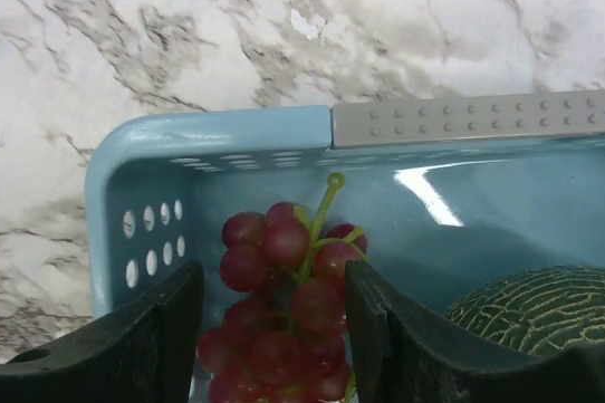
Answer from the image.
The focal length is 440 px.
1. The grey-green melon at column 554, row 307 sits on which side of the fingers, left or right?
To line up with the grey-green melon at column 554, row 307, the gripper must shift right.
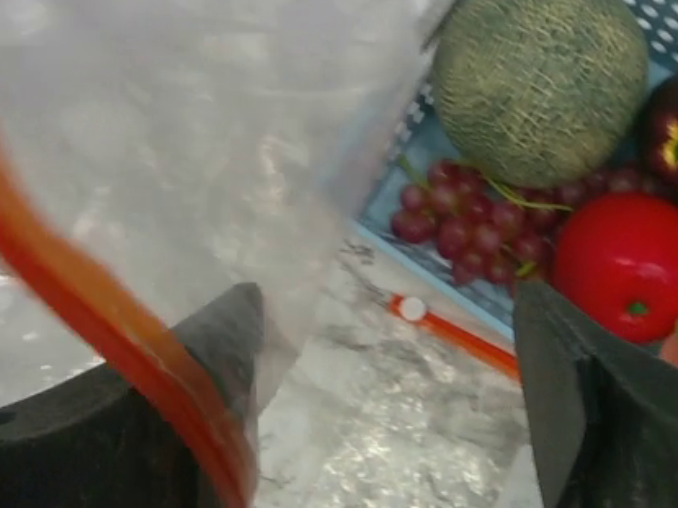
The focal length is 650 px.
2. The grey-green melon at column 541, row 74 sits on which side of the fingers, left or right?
To line up with the grey-green melon at column 541, row 74, the gripper must shift right.
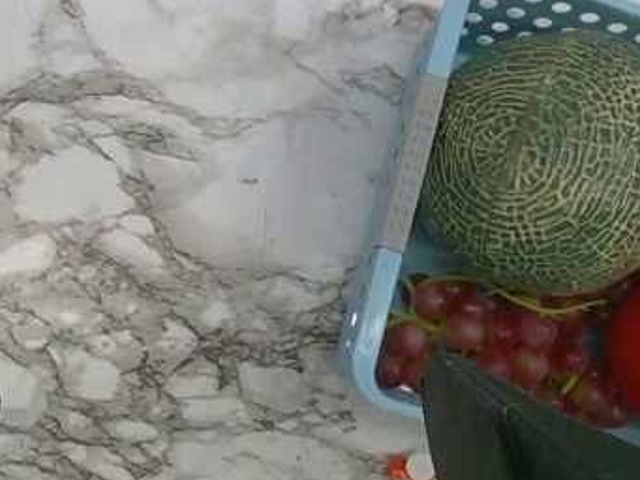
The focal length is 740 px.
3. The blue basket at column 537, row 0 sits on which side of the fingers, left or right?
To line up with the blue basket at column 537, row 0, the gripper must shift right.
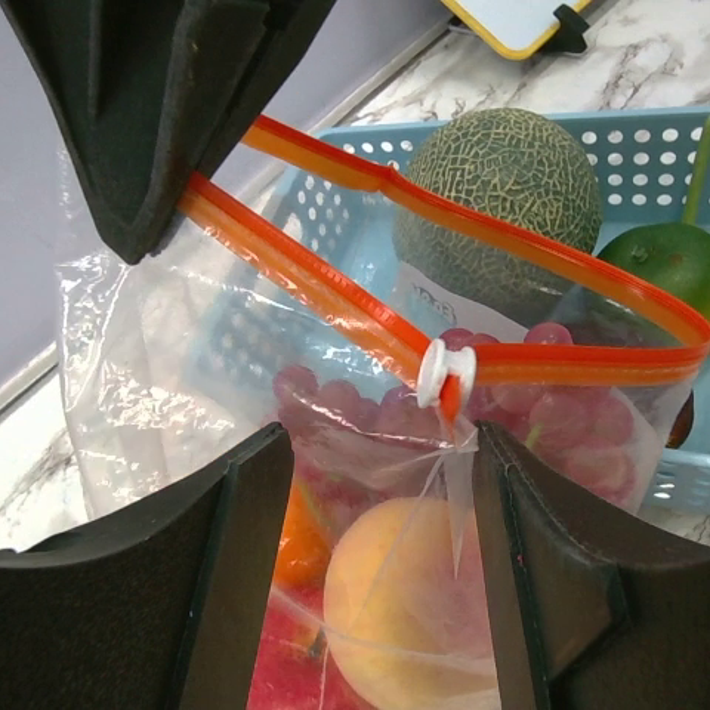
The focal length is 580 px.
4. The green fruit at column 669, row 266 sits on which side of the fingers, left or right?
To line up with the green fruit at column 669, row 266, the gripper must shift right.
